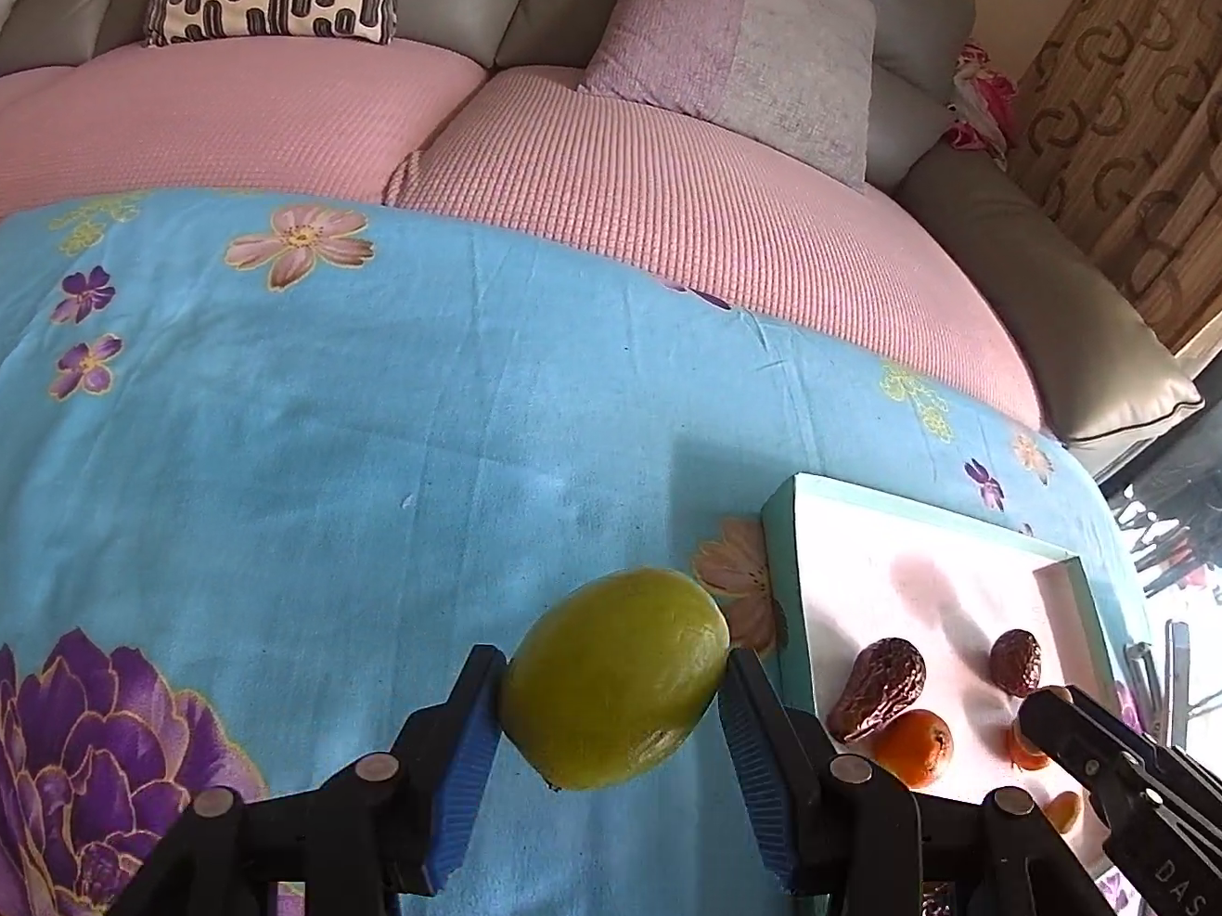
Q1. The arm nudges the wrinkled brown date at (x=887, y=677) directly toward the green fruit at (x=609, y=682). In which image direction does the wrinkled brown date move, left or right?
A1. Left

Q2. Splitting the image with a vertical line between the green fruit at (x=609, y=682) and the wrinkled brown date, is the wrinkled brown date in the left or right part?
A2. Right

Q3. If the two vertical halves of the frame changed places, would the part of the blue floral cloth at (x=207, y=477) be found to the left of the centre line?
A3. No

